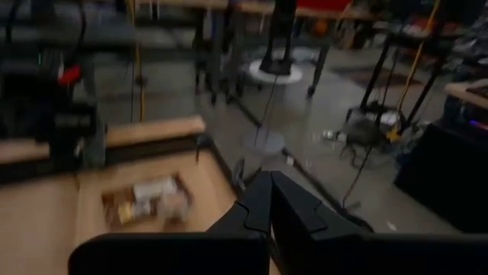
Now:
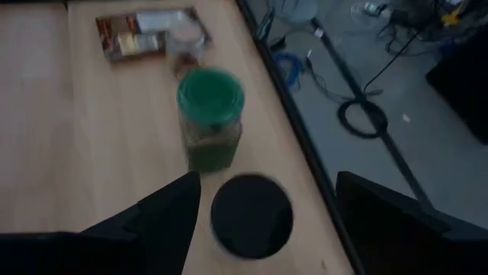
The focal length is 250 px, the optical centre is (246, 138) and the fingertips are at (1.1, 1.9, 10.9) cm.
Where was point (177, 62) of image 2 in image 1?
[166, 224]
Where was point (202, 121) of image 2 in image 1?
out of view
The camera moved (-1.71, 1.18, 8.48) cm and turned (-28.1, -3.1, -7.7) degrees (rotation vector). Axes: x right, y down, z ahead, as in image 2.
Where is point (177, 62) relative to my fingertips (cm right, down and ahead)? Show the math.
Match in image 1: (166, 224)
Lens distortion: small
Corrected for the turn = (166, 224) rotated by (28.1, 3.1, 7.7) degrees = (181, 88)
Disparity in y = 88 - 62 = 26 px
Pixels from centre = 88 - 138 = -50 px
Depth = (focal length * move down - pixels from centre * move ahead) / disparity = (250 * 1.18 - (-50) * 8.48) / 26 = (295 - (-424)) / 26 = 719 / 26 = 27.7 cm
Right of the camera = (x - centre x) * depth / focal length = (177 - 246) * 27.7 / 250 = -7.6 cm
Down from the camera = (y - centre y) * depth / focal length = (62 - 138) * 27.7 / 250 = -8.4 cm
From the fingertips = (right, down, depth) - fingertips = (-7.6, -8.4, 27.7) - (1.1, 1.9, 10.9) = (-8.7, -10.3, 16.8) cm
Between the fingers? no
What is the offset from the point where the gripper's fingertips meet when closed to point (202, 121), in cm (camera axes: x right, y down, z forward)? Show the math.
Match in image 1: out of view, so can't triangulate
Estimated depth ~ 15.6 cm
Right of the camera = (x - centre x) * depth / focal length = (202 - 246) * 15.6 / 250 = -2.7 cm
Down from the camera = (y - centre y) * depth / focal length = (121 - 138) * 15.6 / 250 = -1.1 cm
From the fingertips = (right, down, depth) - fingertips = (-2.7, -1.1, 15.6) - (1.1, 1.9, 10.9) = (-3.8, -3.0, 4.7) cm
Between the fingers? no
